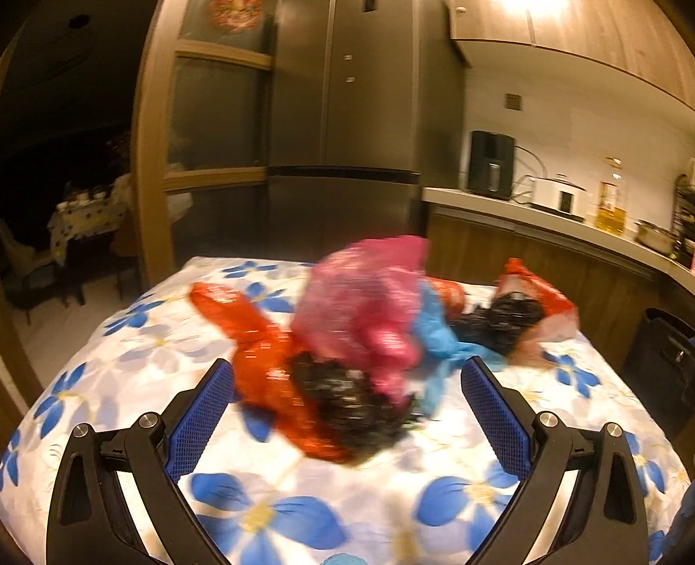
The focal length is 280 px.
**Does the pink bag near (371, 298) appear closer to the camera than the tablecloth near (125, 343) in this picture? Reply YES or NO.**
YES

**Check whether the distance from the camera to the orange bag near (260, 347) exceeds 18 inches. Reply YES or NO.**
NO

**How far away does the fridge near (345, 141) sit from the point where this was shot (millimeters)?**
908 millimeters

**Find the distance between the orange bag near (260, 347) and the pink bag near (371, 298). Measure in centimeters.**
9 centimeters

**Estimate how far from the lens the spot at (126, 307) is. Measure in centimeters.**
147 centimeters

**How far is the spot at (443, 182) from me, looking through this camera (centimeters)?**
109 centimeters

